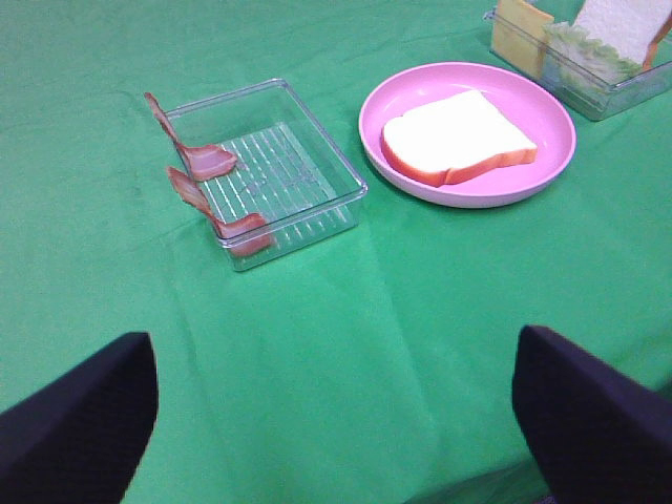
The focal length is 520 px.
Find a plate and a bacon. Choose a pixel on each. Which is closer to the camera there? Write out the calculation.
Plate: pixel (528, 105), depth ≈ 55.5 cm
Bacon: pixel (185, 186), depth ≈ 39.6 cm
Comparison: 39.6 < 55.5
Closer: bacon
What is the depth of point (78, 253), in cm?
46.1
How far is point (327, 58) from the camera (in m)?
0.66
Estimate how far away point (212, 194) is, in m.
0.50
